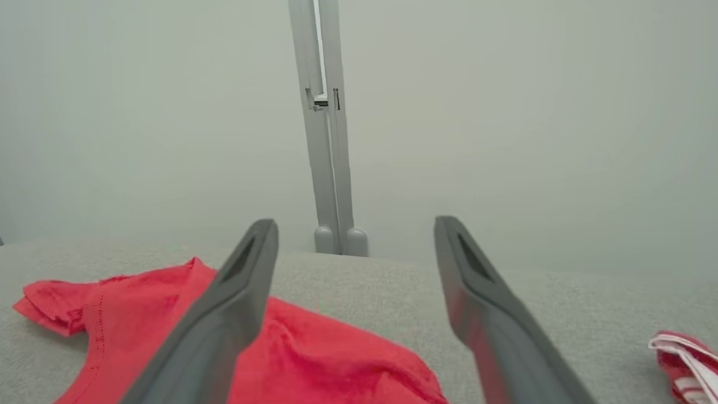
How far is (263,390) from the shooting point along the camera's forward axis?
236mm

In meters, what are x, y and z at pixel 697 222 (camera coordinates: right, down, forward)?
(0.515, 0.032, 0.607)

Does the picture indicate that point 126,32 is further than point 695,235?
Yes

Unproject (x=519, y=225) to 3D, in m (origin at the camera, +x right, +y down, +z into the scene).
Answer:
(0.271, 0.039, 0.678)

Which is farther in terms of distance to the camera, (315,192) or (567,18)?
(315,192)

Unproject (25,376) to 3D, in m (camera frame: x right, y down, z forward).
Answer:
(-0.266, 0.140, 0.296)

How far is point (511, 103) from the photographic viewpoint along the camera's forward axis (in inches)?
23.58

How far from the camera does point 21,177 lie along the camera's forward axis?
3.043 feet

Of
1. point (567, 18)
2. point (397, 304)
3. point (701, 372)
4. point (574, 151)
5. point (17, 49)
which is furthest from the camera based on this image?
point (17, 49)

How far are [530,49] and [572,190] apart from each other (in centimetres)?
23.1

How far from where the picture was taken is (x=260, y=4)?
62.5 cm

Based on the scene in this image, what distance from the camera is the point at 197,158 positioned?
78.0 cm

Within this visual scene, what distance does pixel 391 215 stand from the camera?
73.1cm

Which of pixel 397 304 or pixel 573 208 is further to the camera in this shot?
pixel 573 208

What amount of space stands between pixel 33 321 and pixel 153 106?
504mm

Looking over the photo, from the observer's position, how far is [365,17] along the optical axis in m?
0.596

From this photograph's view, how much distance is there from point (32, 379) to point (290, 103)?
1.711 ft

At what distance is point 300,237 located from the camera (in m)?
0.803

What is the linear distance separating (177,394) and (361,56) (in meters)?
0.619

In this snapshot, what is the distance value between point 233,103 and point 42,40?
434mm

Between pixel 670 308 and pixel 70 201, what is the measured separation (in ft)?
3.709

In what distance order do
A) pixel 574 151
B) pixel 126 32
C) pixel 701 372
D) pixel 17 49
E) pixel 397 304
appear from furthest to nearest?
pixel 17 49, pixel 126 32, pixel 574 151, pixel 397 304, pixel 701 372

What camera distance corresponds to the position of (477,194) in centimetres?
67.3
